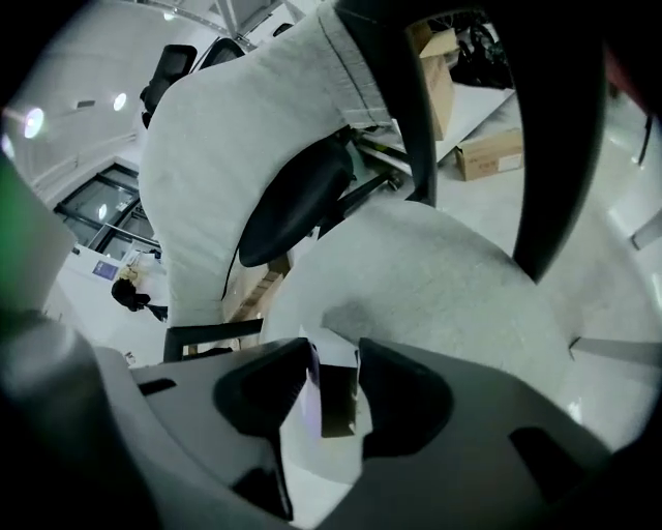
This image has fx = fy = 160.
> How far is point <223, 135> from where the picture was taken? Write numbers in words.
One hundred fifty-two millimetres.
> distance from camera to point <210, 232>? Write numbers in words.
Two hundred fifty millimetres.
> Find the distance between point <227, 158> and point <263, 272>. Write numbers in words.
Eight hundred seventeen millimetres.
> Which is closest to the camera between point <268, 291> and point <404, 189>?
Point <404, 189>.
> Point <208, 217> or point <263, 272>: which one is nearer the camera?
Point <208, 217>.
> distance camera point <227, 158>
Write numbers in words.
One hundred eighty-three millimetres.
